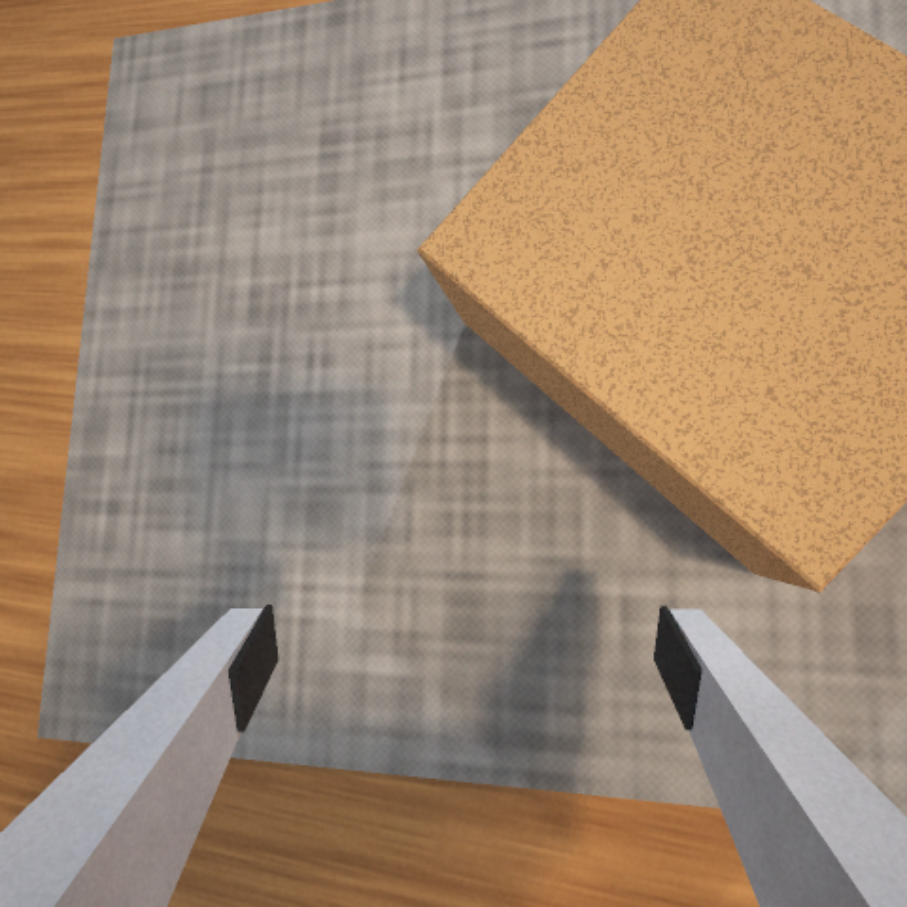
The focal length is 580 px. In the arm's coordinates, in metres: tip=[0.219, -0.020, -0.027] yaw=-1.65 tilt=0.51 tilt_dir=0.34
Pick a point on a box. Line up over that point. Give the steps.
Box: pixel (781, 267)
Going straight down, the gripper lands at: (509, 600)
Offset right in the picture ≈ 0.063 m
Offset up in the picture ≈ 0.072 m
Picture right, in the arm's axes = (cos(yaw), sin(yaw)) = (cos(-1.65), sin(-1.65)) = (-0.079, -0.997)
Picture up, in the arm's axes = (-sin(yaw), cos(yaw)) = (0.997, -0.079)
Move = offset right · picture right + offset up · picture up = 0.063 · (-0.079, -0.997) + 0.072 · (0.997, -0.079) = (0.067, -0.068) m
Target = tip + move = (0.219, -0.020) + (0.067, -0.068) = (0.286, -0.088) m
Length of the move = √(0.067² + (-0.068)²) = 0.095 m
Lined up already (within 0.02 m)? 0.095 ≥ 0.02, so no
